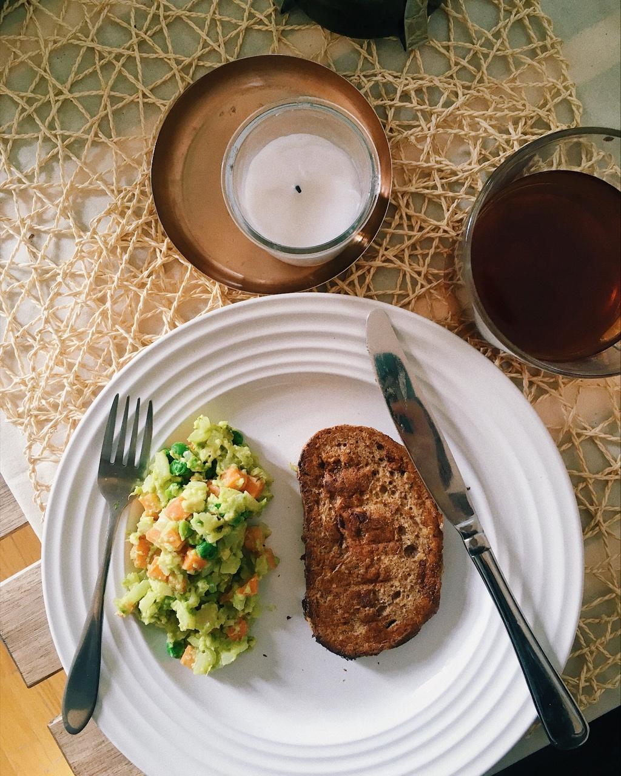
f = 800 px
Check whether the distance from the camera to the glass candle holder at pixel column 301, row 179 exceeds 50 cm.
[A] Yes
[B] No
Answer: [B]
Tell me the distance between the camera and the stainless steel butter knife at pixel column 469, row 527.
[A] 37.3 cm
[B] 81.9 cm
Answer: [A]
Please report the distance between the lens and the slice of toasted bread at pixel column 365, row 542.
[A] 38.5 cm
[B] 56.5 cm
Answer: [A]
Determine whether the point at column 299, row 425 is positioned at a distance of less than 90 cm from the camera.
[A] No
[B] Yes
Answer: [B]
